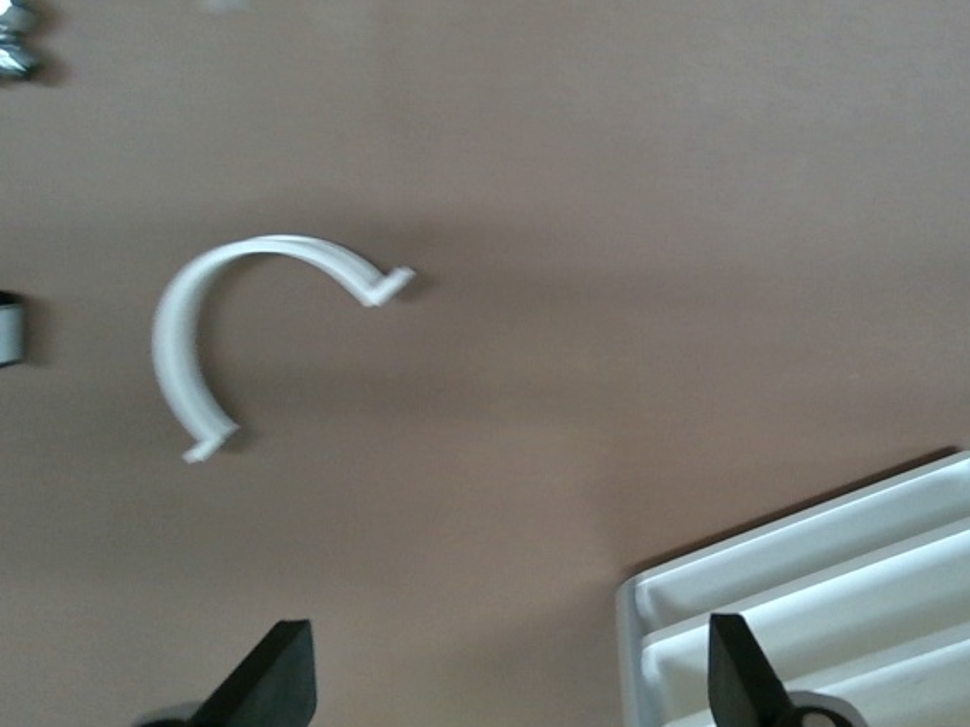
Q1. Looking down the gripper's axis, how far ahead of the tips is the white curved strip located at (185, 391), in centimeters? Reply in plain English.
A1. In the pointing direction, the distance still to close between the jaws and the white curved strip located at (185, 391) is 28.1 centimeters.

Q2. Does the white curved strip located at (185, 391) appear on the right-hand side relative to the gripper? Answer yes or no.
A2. No

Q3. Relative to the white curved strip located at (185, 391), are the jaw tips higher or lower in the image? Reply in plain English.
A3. The jaw tips are lower in the image.

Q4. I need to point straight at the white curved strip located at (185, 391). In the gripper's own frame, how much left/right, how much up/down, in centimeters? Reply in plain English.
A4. In gripper coordinates, pointing the fingers straight at the white curved strip located at (185, 391) calls for a shift of 23.8 centimeters to the left and 2.8 centimeters up.

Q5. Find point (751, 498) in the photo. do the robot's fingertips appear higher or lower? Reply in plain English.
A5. The robot's fingertips are lower in the photo.

